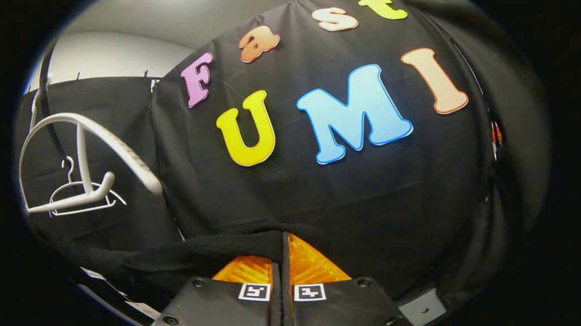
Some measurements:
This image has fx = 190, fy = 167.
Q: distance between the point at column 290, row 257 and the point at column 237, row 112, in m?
0.779 meters
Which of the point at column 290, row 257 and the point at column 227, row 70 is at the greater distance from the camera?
The point at column 227, row 70
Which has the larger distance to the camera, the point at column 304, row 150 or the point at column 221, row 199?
The point at column 221, row 199
